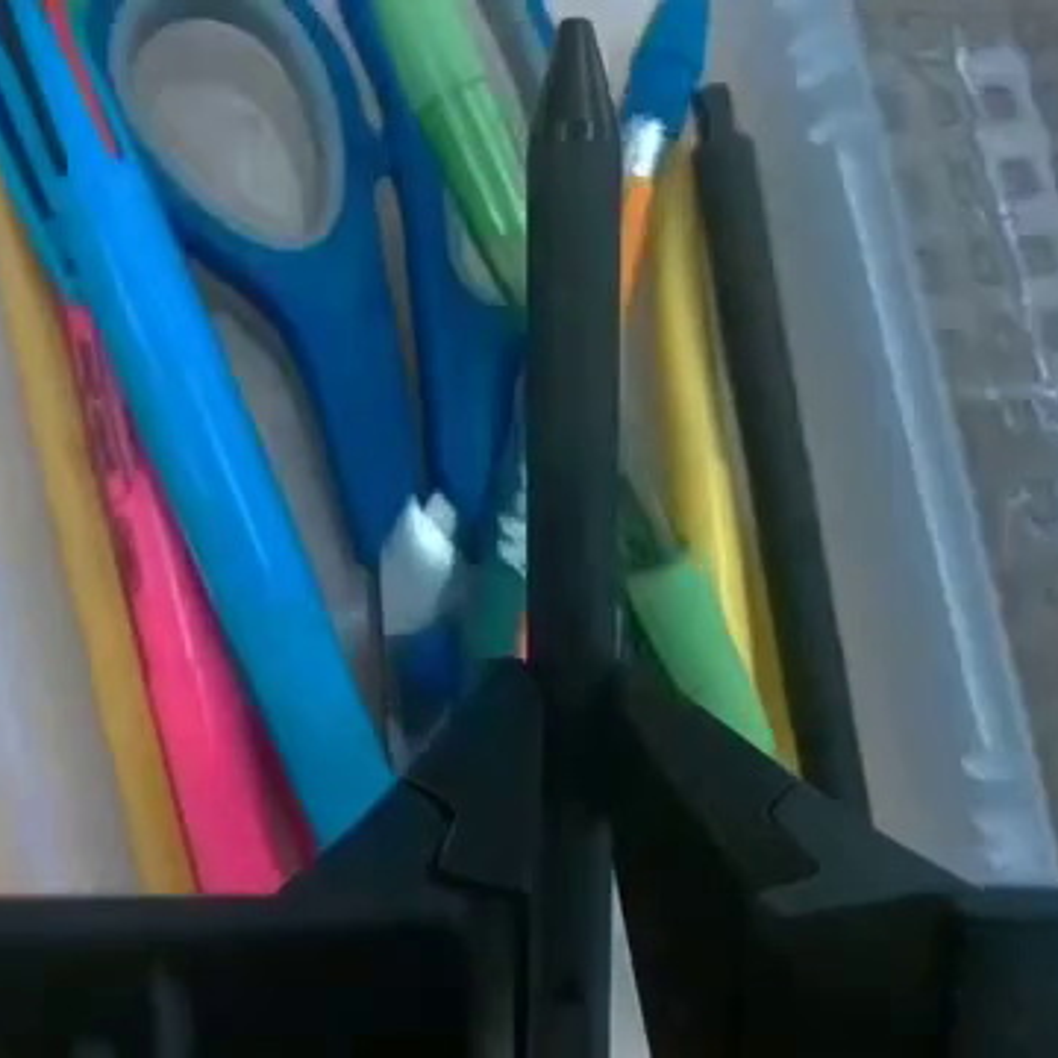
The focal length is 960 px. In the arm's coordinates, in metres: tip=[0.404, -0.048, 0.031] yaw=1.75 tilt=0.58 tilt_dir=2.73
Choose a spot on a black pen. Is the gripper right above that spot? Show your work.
Black pen: pixel (548, 630)
Where the gripper would land: (442, 685)
Gap right in the picture ≈ -0.006 m (measured in the arm's xy plane; from this camera angle, the point appears right of the landing spot)
Gap up in the picture ≈ 0.007 m
Picture right, in the arm's axes = (cos(yaw), sin(yaw)) = (cos(1.75), sin(1.75)) = (-0.178, 0.984)
Picture up, in the arm's axes = (-sin(yaw), cos(yaw)) = (-0.984, -0.178)
Move = gap right × picture right + gap up × picture up = -0.006 × (-0.178, 0.984) + 0.007 × (-0.984, -0.178) = (-0.006, -0.007) m
Target = tip + move = (0.404, -0.048) + (-0.006, -0.007) = (0.398, -0.055) m
Distance to move = √((-0.006)² + (-0.007)²) = 0.009 m
Lined up (within 0.02 m)? 0.009 < 0.02, so yes
